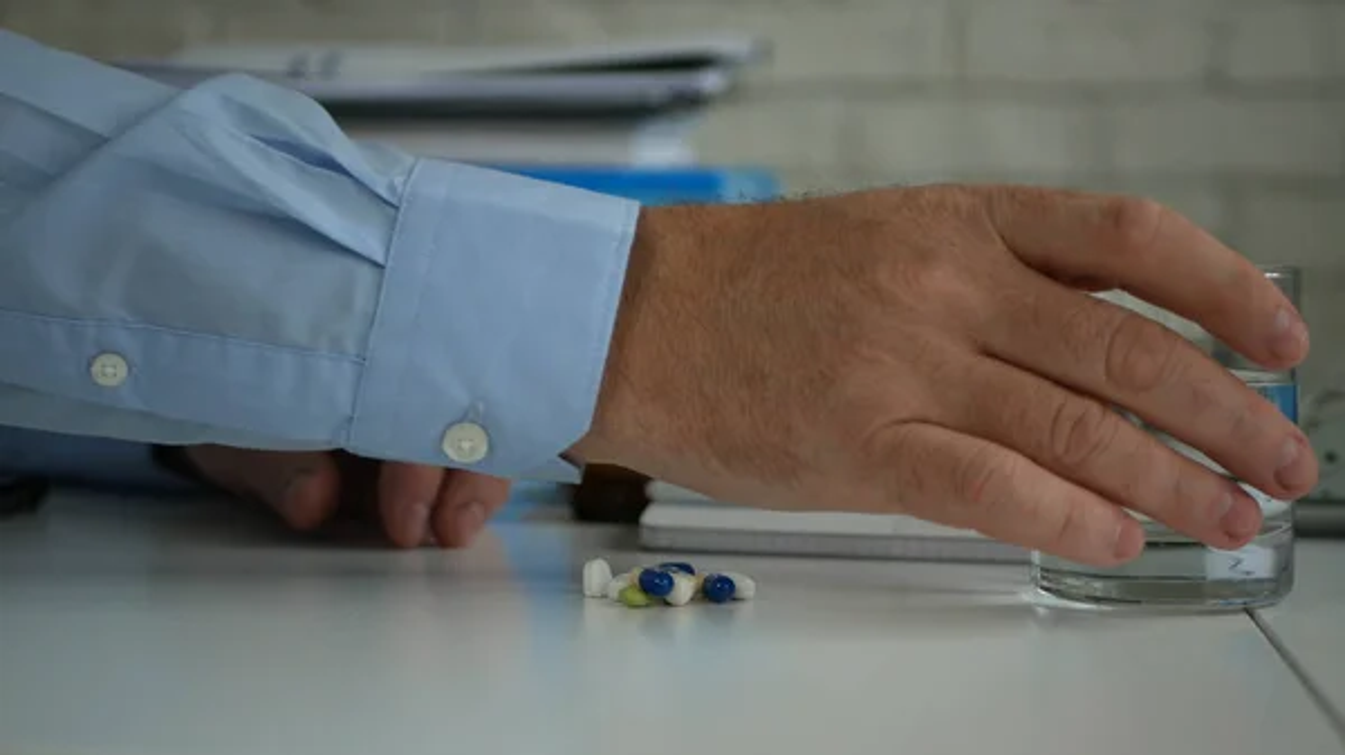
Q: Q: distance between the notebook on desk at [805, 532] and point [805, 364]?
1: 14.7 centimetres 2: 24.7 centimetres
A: 1
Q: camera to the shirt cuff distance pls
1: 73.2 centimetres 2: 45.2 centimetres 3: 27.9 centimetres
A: 1
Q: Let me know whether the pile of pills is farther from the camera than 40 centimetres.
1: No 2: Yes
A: 2
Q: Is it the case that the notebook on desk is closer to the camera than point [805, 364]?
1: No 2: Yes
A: 1
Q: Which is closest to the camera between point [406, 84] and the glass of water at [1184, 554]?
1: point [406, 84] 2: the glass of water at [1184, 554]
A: 2
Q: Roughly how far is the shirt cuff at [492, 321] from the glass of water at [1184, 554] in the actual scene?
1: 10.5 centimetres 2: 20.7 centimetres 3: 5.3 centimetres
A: 2
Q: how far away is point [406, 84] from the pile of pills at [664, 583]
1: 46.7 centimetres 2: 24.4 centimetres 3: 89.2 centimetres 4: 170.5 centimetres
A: 1
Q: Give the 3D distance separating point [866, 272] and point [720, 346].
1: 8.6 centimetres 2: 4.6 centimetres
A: 2
